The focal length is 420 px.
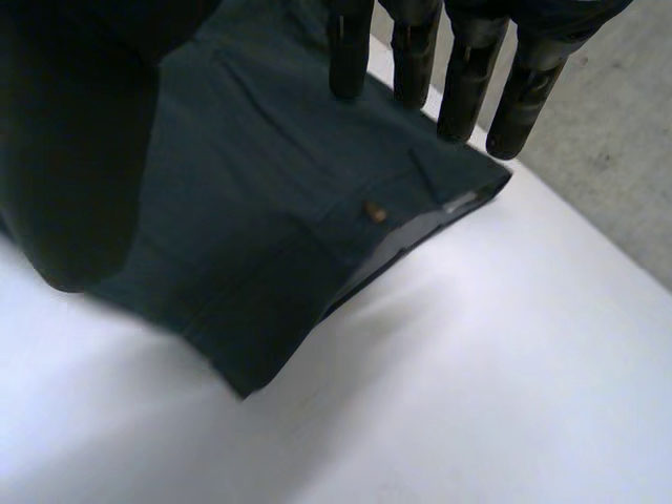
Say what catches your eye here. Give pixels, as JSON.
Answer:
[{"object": "button", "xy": [370, 213]}]

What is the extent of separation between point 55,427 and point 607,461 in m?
0.42

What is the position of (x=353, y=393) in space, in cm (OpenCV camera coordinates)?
(1.6, 10.8, 30.8)

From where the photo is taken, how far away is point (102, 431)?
0.24m

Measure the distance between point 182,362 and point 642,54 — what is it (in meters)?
0.64

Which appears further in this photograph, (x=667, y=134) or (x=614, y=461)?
(x=667, y=134)

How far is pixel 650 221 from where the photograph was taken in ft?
1.79

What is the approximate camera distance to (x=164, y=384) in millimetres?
269

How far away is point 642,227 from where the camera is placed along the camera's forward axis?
553 millimetres

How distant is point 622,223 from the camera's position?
0.57m

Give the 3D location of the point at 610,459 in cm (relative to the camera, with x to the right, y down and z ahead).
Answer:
(23.9, 18.1, 35.1)

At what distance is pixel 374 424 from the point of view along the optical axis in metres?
0.30

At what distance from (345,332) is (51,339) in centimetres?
20.3

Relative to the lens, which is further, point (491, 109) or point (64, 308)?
point (491, 109)

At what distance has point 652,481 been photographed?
354mm

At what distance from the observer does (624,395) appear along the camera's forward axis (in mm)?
402

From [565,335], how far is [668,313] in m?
0.20

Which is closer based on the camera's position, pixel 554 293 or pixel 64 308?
pixel 64 308
